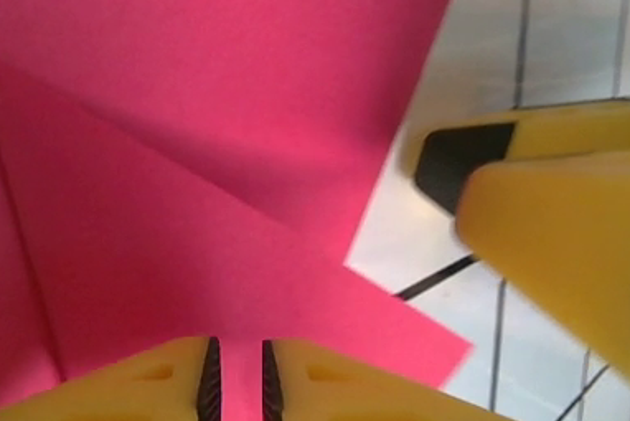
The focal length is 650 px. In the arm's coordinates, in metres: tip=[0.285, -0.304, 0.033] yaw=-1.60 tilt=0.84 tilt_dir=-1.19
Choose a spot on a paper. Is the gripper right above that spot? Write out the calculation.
Paper: pixel (220, 25)
Going straight down, the gripper lands at: (148, 319)
Error right in the image ≈ 0.017 m
Error up in the image ≈ 0.049 m
Image right, in the arm's axes = (cos(yaw), sin(yaw)) = (cos(-1.60), sin(-1.60)) = (-0.029, -1.000)
Image up, in the arm's axes = (-sin(yaw), cos(yaw)) = (1.000, -0.029)
Move = error right · image right + error up · image up = 0.017 · (-0.029, -1.000) + 0.049 · (1.000, -0.029) = (0.049, -0.018) m
New position = tip + move = (0.285, -0.304) + (0.049, -0.018) = (0.334, -0.322) m
Length of the move = √(0.049² + (-0.018)²) = 0.052 m
Lined up (within 0.02 m)? 0.052 ≥ 0.02, so no
